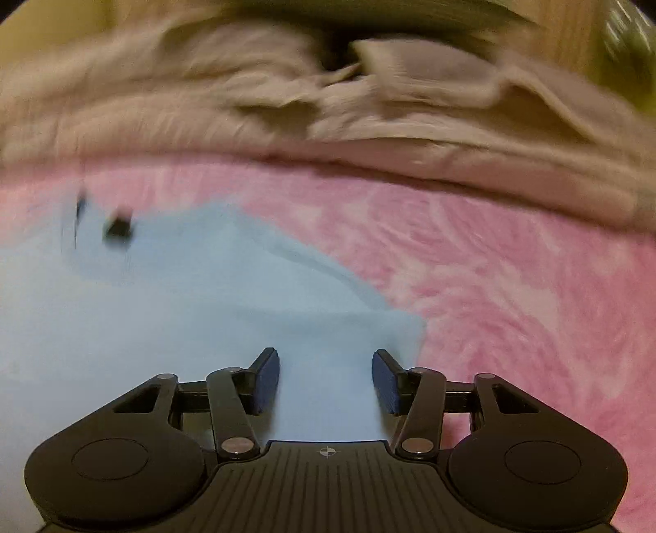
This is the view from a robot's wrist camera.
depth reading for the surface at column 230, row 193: 25.0 cm
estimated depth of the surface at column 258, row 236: 21.6 cm
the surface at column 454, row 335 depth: 17.0 cm
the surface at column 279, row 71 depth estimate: 24.4 cm
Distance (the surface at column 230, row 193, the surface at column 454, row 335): 20.6 cm
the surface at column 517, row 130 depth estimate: 23.6 cm
